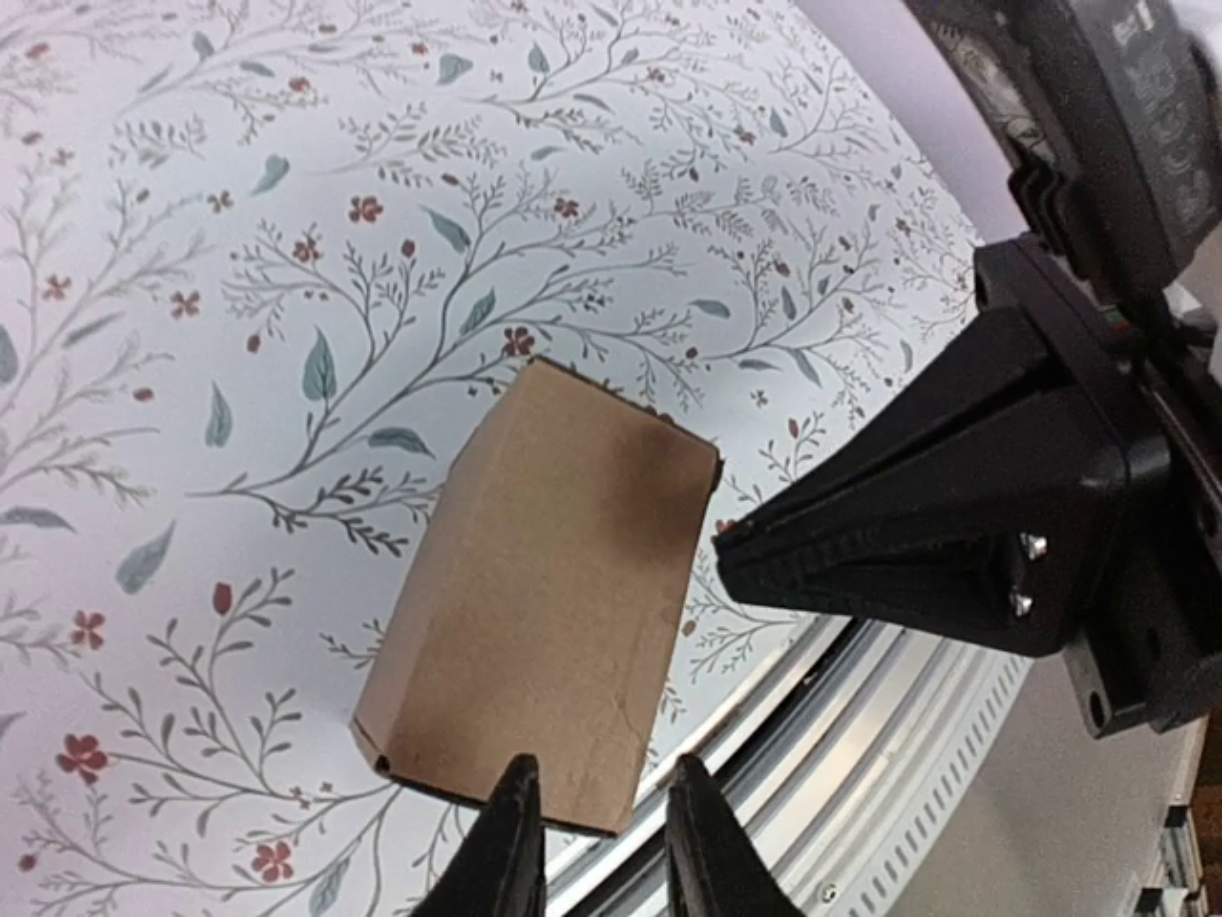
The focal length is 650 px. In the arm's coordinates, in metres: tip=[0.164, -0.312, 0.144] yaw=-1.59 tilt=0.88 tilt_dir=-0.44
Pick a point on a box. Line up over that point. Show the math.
Box: at (531, 629)
Spot straight below the gripper: (426, 718)
Gap right in the picture ≈ 0.004 m
Gap up in the picture ≈ 0.028 m
Picture right, in the arm's axes = (cos(yaw), sin(yaw)) = (cos(-1.59), sin(-1.59)) = (-0.019, -1.000)
Picture up, in the arm's axes = (-sin(yaw), cos(yaw)) = (1.000, -0.019)
Move = gap right · picture right + gap up · picture up = 0.004 · (-0.019, -1.000) + 0.028 · (1.000, -0.019) = (0.028, -0.005) m
Goal = tip + move = (0.164, -0.312) + (0.028, -0.005) = (0.192, -0.317) m
Length of the move = √(0.028² + (-0.005)²) = 0.028 m
Lined up before moving (within 0.02 m)? 0.028 ≥ 0.02, so no
